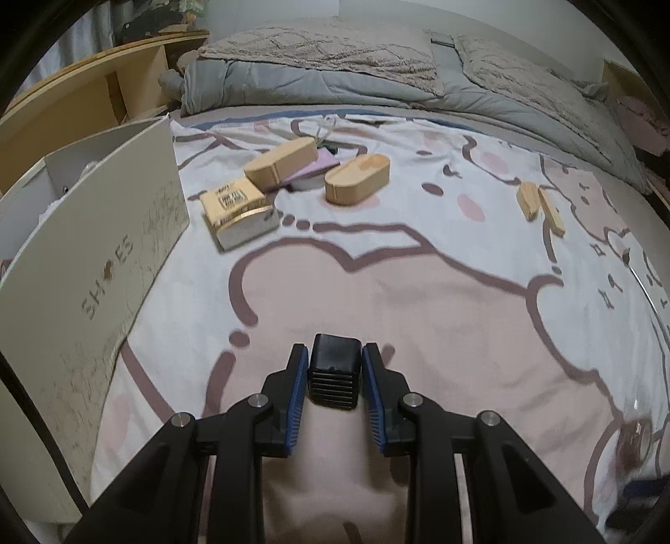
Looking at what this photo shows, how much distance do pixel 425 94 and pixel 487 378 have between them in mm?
693

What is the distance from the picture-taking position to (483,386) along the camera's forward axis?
0.401 feet

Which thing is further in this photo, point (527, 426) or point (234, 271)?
point (234, 271)

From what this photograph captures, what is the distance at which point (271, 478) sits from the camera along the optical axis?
0.320 ft

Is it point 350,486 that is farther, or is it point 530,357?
point 530,357

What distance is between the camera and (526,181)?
26.0 centimetres

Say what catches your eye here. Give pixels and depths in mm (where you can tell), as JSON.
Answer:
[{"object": "small black ribbed block", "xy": [335, 370], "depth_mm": 111}, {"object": "folded grey duvet", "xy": [335, 76], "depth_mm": 498}, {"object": "pink notebook", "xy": [318, 165], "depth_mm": 252}, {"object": "yellow-and-white carton", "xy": [239, 214], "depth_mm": 196}, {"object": "white shoe box", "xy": [105, 251]}, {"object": "printed bed sheet", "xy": [419, 293], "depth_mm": 167}]

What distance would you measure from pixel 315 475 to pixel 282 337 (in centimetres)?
8.1

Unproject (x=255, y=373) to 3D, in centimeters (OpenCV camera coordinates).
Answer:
(-4.3, 4.8, 13.5)

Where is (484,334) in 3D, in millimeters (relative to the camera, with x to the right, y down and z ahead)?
(98, 31, 144)

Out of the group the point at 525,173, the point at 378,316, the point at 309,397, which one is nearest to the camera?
the point at 309,397

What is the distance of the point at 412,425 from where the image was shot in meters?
0.069

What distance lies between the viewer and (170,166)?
0.172 m

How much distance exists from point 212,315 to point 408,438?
142 millimetres

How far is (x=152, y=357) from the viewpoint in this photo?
137mm

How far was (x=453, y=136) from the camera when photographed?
31.6 cm

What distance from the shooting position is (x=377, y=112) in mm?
371

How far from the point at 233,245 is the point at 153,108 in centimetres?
93.3
